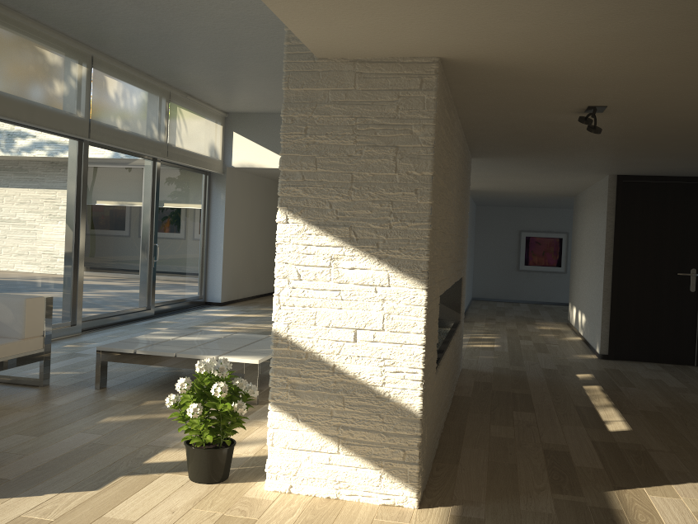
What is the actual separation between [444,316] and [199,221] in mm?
5941

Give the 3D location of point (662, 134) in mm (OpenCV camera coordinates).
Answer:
(2106, -860, 4943)

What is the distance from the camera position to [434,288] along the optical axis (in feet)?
11.4

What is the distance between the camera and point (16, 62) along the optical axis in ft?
21.2

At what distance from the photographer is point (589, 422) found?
16.2 feet

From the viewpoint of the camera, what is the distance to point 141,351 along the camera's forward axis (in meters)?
5.14

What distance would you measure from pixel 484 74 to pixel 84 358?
454 cm

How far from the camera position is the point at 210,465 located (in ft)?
11.0

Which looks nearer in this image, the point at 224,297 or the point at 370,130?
the point at 370,130

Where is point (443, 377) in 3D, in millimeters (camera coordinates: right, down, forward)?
(564, 687, 4384)

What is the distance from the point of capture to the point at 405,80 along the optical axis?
10.4ft

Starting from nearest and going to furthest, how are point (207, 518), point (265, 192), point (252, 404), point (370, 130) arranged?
point (207, 518)
point (370, 130)
point (252, 404)
point (265, 192)

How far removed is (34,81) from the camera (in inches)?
266

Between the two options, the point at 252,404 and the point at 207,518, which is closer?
the point at 207,518

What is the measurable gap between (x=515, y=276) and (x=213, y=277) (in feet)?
21.5

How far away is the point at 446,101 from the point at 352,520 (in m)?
1.98

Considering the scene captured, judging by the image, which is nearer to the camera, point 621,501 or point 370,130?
point 370,130

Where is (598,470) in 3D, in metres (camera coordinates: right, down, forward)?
(1.31, 1.09, 3.88)

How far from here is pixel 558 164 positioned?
7016 millimetres

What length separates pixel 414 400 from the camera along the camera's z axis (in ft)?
10.5

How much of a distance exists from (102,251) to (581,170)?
535 centimetres

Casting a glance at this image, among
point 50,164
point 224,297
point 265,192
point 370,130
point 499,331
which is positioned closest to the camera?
point 370,130

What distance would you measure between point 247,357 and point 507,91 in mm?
2510
